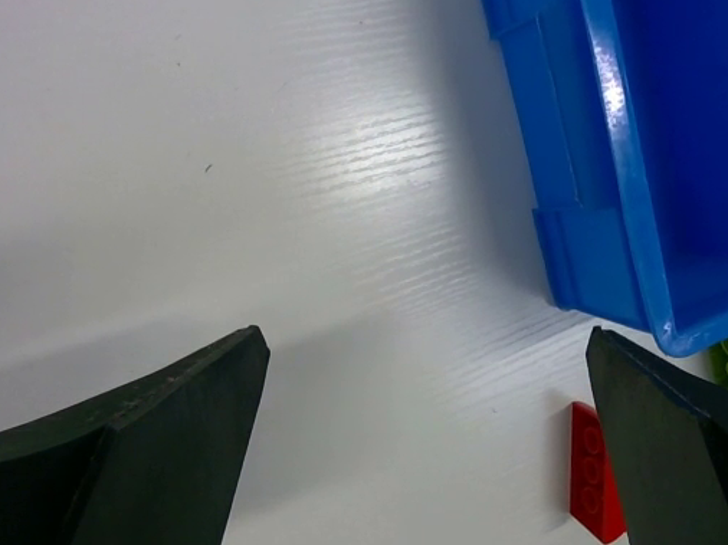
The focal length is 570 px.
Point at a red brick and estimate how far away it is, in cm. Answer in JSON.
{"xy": [594, 470], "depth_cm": 27.9}
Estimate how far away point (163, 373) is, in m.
0.111
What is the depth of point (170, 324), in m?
0.222
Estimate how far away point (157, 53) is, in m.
0.211
